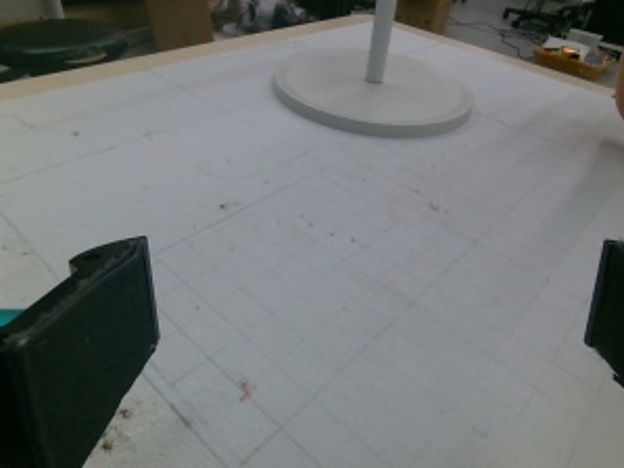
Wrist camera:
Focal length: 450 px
Q1. How far does the spot at pixel [124, 82] lie from the point of view of this shot? Round it.
A1. The image puts the spot at pixel [124, 82] at a depth of 45 cm.

Q2. How far does the spot at pixel [30, 90] lie from the point of view of this shot? Round it.
A2. The image puts the spot at pixel [30, 90] at a depth of 42 cm.

Q3. How far does the spot at pixel [355, 345] lie from the point of view of this shot? Round it.
A3. The image puts the spot at pixel [355, 345] at a depth of 22 cm.

